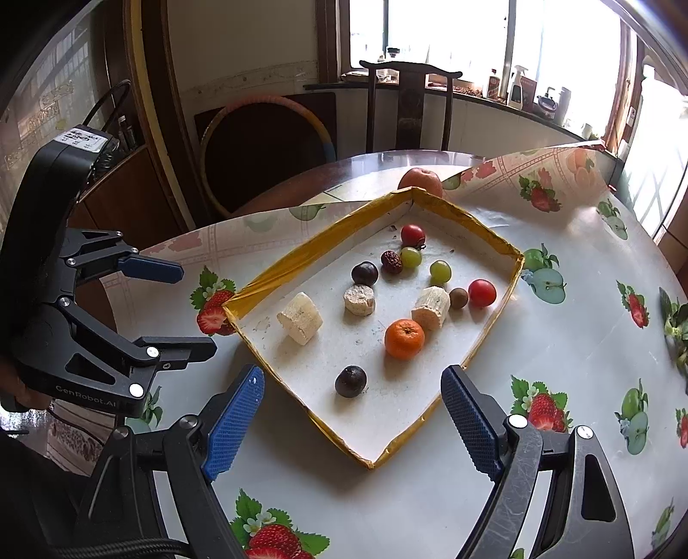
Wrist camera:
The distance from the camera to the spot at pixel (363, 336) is 0.252 meters.
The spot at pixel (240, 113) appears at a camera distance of 1.041 meters.
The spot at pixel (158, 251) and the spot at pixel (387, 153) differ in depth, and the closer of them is the spot at pixel (158, 251).
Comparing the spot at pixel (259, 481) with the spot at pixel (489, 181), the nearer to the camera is the spot at pixel (259, 481).
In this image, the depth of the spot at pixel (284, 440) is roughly 0.189 meters.
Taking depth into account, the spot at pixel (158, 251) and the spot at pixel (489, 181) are 0.503 meters apart.
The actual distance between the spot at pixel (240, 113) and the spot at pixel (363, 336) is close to 1.389 meters.
